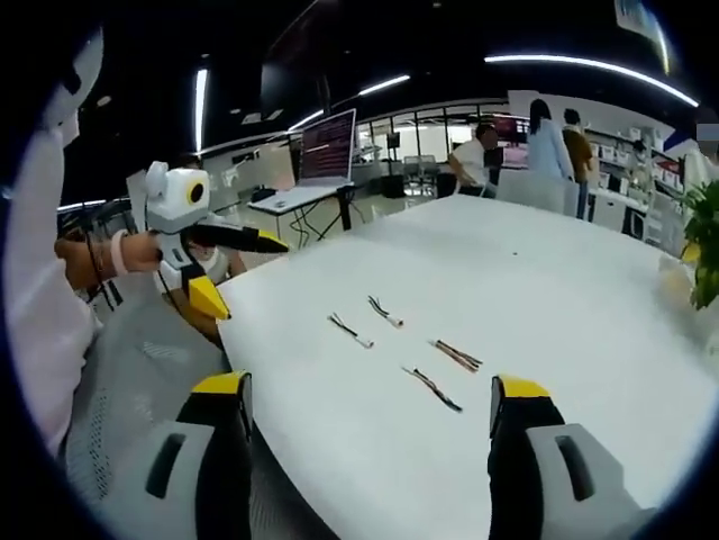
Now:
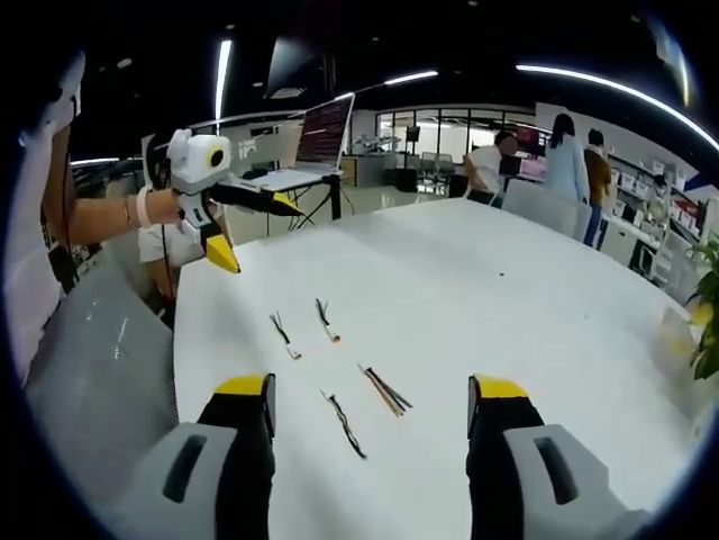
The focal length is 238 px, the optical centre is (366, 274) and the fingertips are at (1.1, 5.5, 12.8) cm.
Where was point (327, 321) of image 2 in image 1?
[385, 311]
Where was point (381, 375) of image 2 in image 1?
[448, 344]
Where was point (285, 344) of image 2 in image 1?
[354, 337]
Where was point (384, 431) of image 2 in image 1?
[467, 386]
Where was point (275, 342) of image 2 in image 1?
[343, 337]
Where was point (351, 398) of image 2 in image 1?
[431, 367]
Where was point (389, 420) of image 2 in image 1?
[468, 377]
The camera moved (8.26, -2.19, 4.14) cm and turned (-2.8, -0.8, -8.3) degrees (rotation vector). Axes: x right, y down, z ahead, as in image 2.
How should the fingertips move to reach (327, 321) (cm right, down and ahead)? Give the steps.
Same point in image 1: (385, 311)
Lens distortion: small
With the camera's turn undone = (385, 311) rotated by (2.8, 0.8, 8.3) degrees = (384, 302)
Shift in x = 384 - 327 = 57 px
Pixels from centre = 384 - 366 = 18 px
Depth = (focal length · move right - pixels from centre · move ahead) / shift = (238 · 8.26 - 18 · 4.14) / 57 = (1965.88 - 74.52) / 57 = 1891.36 / 57 = 33.2 cm
Right of the camera ≈ -5.6 cm
Down from the camera ≈ 6.7 cm
Offset = (right, down, depth) - fingertips = (-5.6, 6.7, 33.2) - (1.1, 5.5, 12.8) = (-6.7, 1.2, 20.4) cm
Between the fingers? no
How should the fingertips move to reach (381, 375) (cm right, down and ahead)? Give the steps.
Same point in image 1: (448, 344)
Lens distortion: too large to triangulate
Depth by eye ≈ 25.4 cm
Right of the camera ≈ 1.6 cm
Down from the camera ≈ 11.6 cm
Offset = (right, down, depth) - fingertips = (1.6, 11.6, 25.4) - (1.1, 5.5, 12.8) = (0.5, 6.1, 12.6) cm
Between the fingers? no
